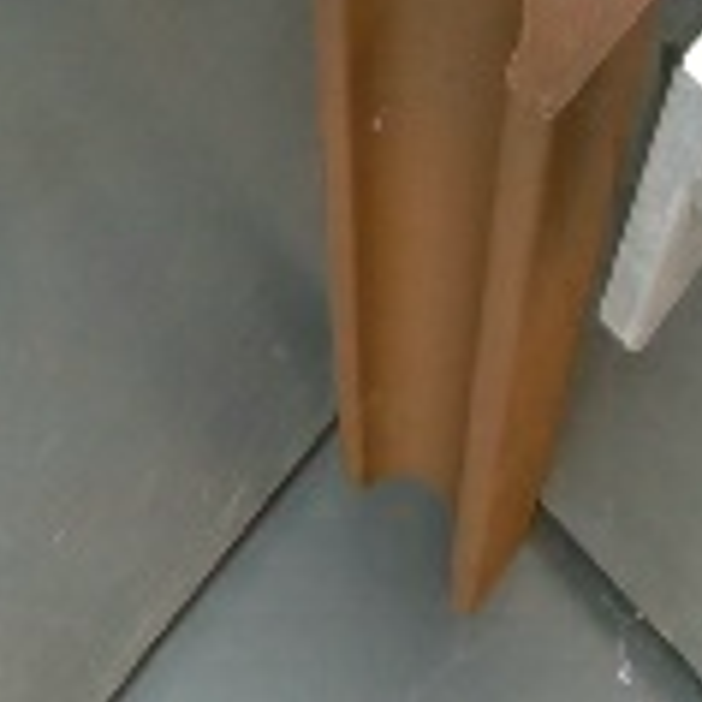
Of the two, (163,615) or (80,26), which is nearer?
(80,26)

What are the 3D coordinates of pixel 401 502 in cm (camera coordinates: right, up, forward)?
(1.4, -3.1, 26.2)

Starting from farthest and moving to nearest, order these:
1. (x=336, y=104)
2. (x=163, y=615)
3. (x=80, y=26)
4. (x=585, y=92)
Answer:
1. (x=163, y=615)
2. (x=80, y=26)
3. (x=336, y=104)
4. (x=585, y=92)

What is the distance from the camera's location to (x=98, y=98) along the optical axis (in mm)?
219

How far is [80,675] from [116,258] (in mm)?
76

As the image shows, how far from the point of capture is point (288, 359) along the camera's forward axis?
25.3cm

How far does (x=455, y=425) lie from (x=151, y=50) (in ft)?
0.33

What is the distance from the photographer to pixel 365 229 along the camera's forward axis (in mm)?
186

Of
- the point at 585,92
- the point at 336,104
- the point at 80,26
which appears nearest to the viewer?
the point at 585,92

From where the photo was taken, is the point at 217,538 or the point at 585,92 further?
the point at 217,538

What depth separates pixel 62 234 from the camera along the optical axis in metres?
0.22

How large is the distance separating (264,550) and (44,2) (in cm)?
12.1

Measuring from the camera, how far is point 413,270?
0.20 meters

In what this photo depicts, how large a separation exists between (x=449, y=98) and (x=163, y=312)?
0.10 m

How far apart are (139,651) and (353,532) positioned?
6.1 centimetres

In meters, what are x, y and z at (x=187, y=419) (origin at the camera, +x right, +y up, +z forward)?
(-0.042, -0.013, 0.239)

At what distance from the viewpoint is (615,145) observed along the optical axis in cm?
14.6

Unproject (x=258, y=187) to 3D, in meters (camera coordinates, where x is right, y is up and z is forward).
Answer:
(-0.024, 0.033, 0.243)

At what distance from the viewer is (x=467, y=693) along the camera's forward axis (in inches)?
9.55

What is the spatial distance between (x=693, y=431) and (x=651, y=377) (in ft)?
0.04

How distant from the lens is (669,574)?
0.766 ft

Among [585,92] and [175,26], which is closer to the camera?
[585,92]

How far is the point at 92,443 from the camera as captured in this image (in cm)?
22.7
